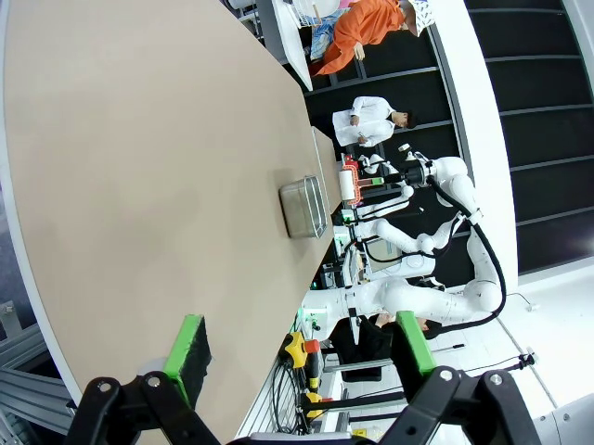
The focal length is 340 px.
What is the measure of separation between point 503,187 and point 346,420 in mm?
4063

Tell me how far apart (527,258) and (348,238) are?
3427 millimetres

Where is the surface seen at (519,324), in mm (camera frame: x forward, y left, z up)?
(3426, -2761, -1209)

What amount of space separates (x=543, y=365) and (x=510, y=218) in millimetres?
2245

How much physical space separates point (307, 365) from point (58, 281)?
971 millimetres

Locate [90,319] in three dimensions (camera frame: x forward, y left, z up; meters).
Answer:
(0.180, 0.130, -0.058)

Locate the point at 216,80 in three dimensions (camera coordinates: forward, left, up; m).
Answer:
(0.450, 0.117, 0.215)

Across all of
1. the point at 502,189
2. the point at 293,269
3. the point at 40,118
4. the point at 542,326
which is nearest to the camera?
the point at 40,118

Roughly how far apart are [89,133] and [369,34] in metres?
2.06

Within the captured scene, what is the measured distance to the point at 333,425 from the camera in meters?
1.15

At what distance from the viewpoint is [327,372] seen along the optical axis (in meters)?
1.35

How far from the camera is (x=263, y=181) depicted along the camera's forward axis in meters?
0.58

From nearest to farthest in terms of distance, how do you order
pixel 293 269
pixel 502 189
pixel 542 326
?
pixel 293 269 < pixel 542 326 < pixel 502 189

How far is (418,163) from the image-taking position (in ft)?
3.63

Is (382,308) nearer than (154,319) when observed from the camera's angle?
No

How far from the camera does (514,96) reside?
3.76 meters

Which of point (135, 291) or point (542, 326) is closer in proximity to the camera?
point (135, 291)

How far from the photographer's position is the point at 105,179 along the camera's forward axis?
217 millimetres

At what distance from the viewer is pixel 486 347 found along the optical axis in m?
3.33

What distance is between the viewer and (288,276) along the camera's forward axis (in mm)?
606

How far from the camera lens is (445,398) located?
0.307 feet

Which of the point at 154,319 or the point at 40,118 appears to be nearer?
the point at 40,118

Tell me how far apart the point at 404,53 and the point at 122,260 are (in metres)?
5.33
